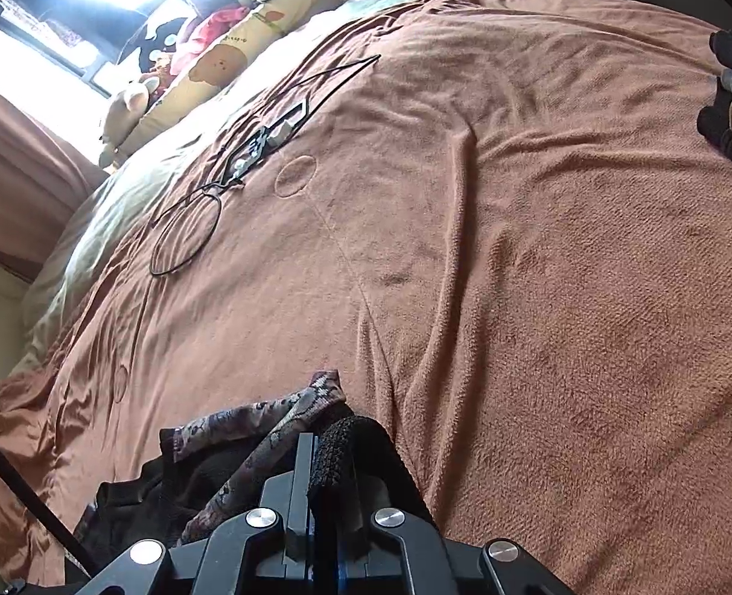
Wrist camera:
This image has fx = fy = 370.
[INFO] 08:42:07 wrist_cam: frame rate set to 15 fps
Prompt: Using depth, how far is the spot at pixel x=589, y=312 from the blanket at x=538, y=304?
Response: 2.9 centimetres

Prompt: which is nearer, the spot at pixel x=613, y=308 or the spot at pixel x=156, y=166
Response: the spot at pixel x=613, y=308

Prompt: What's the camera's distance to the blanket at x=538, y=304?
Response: 18.8 centimetres

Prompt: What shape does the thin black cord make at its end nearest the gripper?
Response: A rounded loop

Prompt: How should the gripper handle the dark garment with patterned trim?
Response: Pinch the fabric firmly and lift it slowly so it doesn't drag on the bedding.

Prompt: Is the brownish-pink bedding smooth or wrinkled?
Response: Wrinkled

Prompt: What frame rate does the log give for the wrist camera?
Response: The log gives a frame rate of 15 fps.

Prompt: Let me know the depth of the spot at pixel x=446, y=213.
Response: 24.9 centimetres

